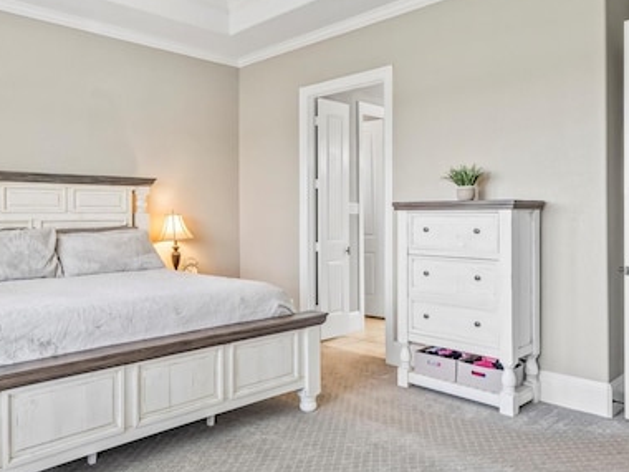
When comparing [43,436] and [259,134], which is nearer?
[43,436]

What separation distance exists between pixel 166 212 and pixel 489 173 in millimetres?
2817

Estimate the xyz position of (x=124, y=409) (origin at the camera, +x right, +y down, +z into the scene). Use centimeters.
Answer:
(-89, 81, 255)

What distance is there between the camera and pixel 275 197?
5.35 meters

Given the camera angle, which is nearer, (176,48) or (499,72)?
(499,72)

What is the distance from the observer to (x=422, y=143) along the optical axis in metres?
4.23

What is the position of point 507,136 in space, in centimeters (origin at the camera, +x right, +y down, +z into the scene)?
(127, -67, 379)

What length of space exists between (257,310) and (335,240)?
2312 mm

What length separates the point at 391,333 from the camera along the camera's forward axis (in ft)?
14.7

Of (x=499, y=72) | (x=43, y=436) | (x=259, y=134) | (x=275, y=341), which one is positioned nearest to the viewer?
(x=43, y=436)

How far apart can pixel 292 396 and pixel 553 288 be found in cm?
178

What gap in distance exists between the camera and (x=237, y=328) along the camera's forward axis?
9.84 feet

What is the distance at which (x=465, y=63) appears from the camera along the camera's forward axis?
13.1ft

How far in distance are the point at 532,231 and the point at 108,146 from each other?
335 centimetres

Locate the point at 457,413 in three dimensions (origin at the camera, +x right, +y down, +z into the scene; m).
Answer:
(0.84, 1.05, 3.43)

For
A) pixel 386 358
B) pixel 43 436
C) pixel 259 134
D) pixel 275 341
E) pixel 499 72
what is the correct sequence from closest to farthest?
pixel 43 436, pixel 275 341, pixel 499 72, pixel 386 358, pixel 259 134

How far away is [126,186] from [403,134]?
2.34 metres

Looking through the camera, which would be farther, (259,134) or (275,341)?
(259,134)

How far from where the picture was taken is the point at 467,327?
361cm

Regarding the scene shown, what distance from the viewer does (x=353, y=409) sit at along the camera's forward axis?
3.44 m

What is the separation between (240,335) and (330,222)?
8.20 ft

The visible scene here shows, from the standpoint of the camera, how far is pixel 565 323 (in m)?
3.60

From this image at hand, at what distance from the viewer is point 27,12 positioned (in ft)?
13.3
